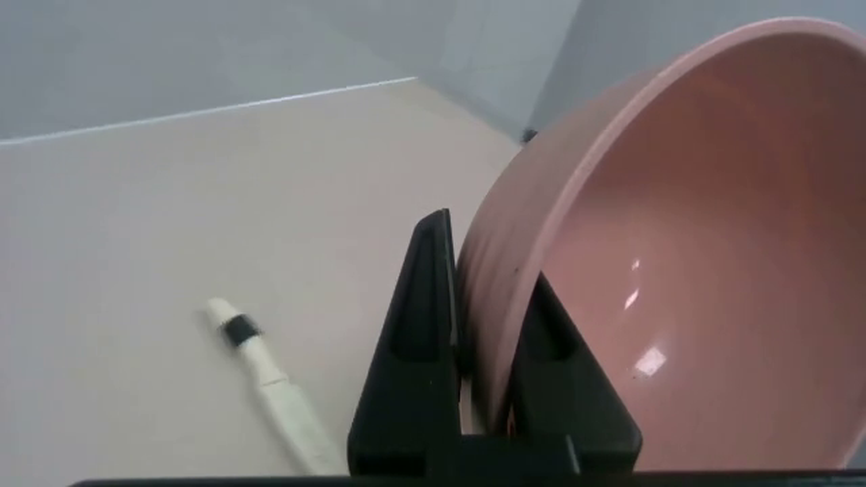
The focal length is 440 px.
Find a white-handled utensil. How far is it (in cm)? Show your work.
Pixel: (271, 392)
Edges: (259, 399), (289, 379)
Span in pixels = sqrt((289 - 259)**2 + (399 - 379)**2) = 36 px
Real span ~ 2.5 cm
Depth = focal length * real span / span in pixels = 440 * 2.5 / 36 = 30.6 cm
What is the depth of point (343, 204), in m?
0.521
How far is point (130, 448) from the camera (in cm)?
25.4
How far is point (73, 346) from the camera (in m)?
0.293
